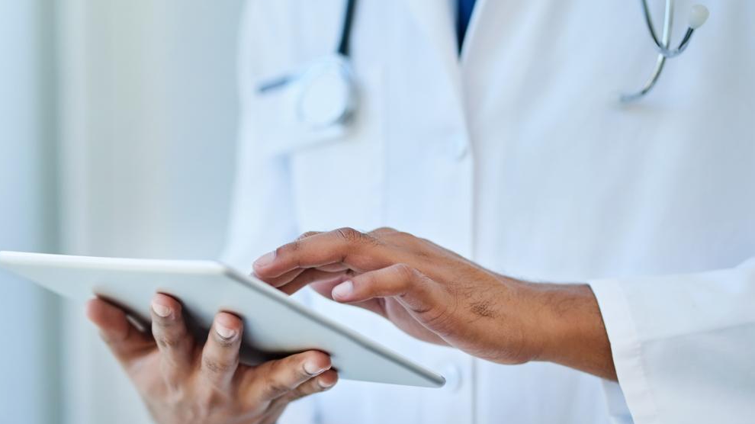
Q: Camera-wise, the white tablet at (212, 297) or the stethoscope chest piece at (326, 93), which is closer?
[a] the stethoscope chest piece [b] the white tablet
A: [b]
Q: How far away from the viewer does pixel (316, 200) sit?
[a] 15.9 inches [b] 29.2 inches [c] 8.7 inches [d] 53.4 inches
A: [b]
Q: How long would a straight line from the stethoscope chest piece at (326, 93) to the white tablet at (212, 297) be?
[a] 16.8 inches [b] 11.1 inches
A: [b]
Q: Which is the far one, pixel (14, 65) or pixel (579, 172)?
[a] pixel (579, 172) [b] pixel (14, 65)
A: [b]
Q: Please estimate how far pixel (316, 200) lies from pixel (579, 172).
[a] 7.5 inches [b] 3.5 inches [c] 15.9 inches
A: [a]
